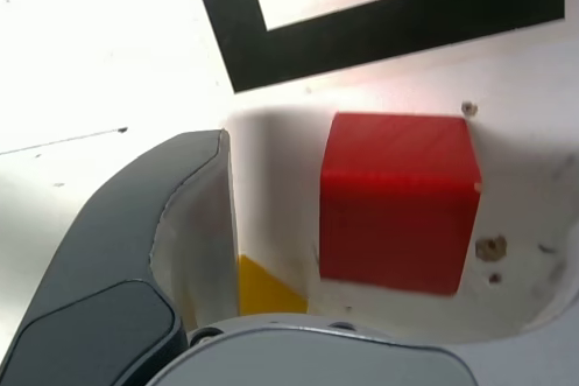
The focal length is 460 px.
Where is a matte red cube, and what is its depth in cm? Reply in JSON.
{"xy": [402, 175], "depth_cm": 11.8}
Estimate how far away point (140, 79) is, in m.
0.172
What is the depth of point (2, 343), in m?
0.324
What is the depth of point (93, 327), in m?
0.070
